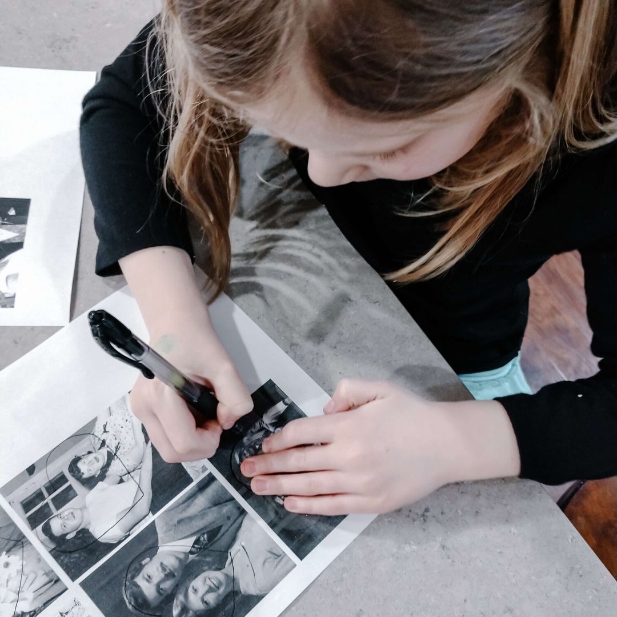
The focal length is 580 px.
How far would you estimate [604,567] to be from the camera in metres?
0.42

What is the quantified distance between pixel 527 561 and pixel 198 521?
24 cm

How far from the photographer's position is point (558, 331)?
1.04 metres

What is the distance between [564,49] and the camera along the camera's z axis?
348 mm

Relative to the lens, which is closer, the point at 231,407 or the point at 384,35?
the point at 384,35

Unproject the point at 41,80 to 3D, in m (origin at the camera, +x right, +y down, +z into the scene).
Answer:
(-0.27, -0.23, 0.59)

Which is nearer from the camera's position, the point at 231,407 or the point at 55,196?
the point at 231,407

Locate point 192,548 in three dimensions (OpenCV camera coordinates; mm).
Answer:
(-83, 171, 417)

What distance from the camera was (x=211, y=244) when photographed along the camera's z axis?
515mm

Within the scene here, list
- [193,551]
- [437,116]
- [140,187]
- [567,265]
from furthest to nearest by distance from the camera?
[567,265] → [140,187] → [193,551] → [437,116]

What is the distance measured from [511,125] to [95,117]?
36 cm

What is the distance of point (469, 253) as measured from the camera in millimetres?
542

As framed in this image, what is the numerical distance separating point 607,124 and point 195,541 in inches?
16.4

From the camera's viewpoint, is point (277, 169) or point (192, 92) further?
point (277, 169)

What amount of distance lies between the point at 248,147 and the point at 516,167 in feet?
0.83

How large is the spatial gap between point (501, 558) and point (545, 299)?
2.38 ft

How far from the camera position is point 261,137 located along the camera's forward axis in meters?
0.57

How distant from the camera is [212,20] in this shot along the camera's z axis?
304 millimetres

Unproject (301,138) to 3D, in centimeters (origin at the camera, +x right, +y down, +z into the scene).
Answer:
(0, -10, 36)

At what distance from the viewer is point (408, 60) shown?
0.29 meters

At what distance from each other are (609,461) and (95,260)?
0.46 metres

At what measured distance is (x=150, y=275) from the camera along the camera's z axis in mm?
488

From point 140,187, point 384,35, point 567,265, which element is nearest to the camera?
point 384,35
